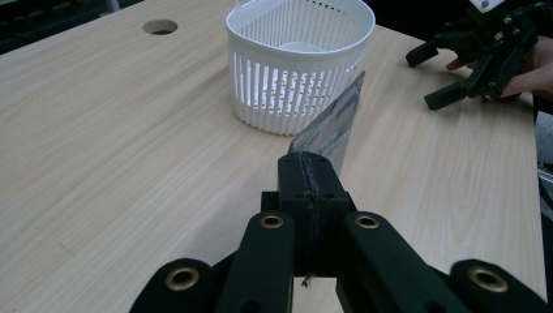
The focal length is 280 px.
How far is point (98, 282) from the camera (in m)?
0.194
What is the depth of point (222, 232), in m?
0.227
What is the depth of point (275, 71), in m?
0.236
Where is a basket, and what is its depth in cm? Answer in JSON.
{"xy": [296, 61], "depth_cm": 22.4}
